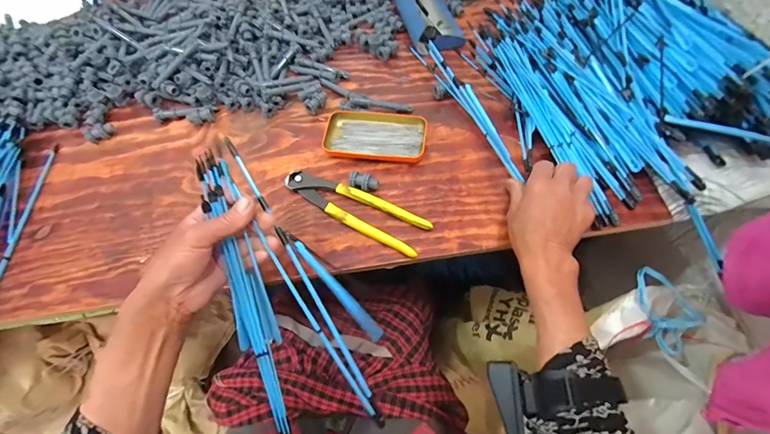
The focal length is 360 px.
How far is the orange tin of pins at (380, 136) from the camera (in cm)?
52.8
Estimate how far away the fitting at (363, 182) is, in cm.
48.8
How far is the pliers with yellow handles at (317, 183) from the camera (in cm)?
47.2
